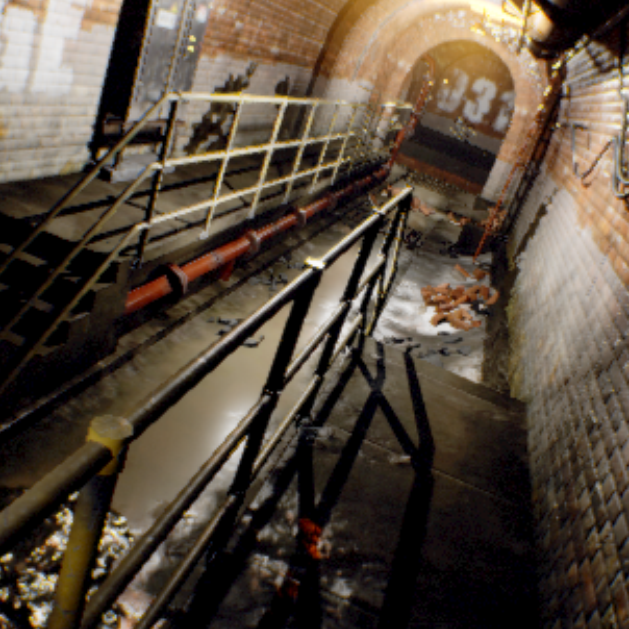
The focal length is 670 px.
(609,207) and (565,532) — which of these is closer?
(565,532)

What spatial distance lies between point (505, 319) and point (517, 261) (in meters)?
1.70

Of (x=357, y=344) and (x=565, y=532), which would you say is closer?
(x=565, y=532)

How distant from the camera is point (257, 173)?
370 inches

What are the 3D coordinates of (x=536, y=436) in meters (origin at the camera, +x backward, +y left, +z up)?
(-4.24, -1.47, -0.81)

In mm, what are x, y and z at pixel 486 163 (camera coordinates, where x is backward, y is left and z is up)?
(-31781, -8370, 7165)

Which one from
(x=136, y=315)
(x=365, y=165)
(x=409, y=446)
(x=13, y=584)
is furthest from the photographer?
(x=365, y=165)

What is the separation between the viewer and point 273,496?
10.1ft

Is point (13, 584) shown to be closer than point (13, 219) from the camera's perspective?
Yes

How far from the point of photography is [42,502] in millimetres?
930

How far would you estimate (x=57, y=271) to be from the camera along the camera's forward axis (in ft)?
13.9

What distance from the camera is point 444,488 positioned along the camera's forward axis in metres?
3.59

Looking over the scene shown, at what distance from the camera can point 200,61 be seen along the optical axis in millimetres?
8181

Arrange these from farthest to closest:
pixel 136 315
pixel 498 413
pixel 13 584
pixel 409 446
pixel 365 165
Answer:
pixel 365 165 > pixel 136 315 > pixel 498 413 > pixel 409 446 > pixel 13 584

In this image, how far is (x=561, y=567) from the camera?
2.84 metres

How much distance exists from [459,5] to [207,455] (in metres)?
15.1

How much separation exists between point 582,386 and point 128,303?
363 cm

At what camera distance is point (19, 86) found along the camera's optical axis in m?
5.48

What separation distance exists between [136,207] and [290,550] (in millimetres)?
4321

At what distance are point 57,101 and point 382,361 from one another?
363cm

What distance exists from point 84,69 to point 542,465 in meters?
5.10

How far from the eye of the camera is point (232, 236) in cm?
807

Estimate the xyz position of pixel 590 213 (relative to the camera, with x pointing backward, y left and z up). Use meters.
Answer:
(-5.41, -2.31, 0.83)
